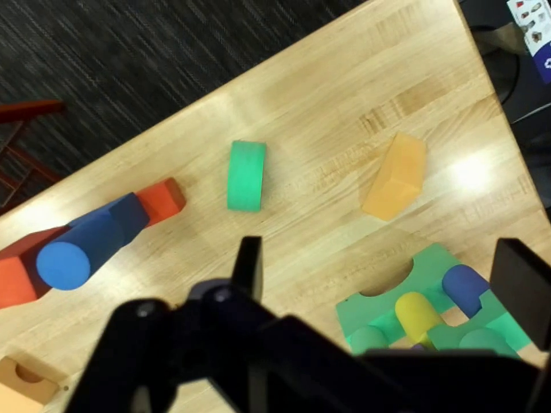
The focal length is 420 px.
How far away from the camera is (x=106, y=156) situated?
0.486m

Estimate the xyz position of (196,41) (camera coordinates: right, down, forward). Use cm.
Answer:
(-25.7, -54.1, 139.3)

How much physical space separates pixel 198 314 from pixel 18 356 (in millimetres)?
546

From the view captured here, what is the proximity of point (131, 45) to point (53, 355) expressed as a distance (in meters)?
1.115

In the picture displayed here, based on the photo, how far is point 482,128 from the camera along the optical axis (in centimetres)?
47.4

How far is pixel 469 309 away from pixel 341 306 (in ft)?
0.570

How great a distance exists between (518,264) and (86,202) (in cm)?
46.4

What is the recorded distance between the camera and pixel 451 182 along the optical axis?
0.491 metres

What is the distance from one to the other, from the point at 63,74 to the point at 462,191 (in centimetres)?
134.9

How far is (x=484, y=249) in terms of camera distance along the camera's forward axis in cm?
51.3

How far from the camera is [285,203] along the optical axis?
499 mm

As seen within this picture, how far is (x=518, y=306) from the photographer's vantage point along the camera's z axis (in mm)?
137

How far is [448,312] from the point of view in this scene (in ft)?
1.644

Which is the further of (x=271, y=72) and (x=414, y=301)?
(x=271, y=72)

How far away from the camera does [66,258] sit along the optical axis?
31.1cm

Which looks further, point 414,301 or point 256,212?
point 256,212

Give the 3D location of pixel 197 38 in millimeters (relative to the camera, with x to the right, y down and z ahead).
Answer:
(-251, -548, 1391)

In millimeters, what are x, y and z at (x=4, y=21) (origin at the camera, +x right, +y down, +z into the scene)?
(-837, -576, 1364)

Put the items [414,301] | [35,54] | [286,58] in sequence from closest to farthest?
[414,301], [286,58], [35,54]

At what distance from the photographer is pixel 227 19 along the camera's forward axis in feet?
4.524

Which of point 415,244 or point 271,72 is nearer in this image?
point 271,72

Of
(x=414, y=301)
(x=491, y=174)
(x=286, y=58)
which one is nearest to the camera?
(x=414, y=301)

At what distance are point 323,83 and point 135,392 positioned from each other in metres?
0.427
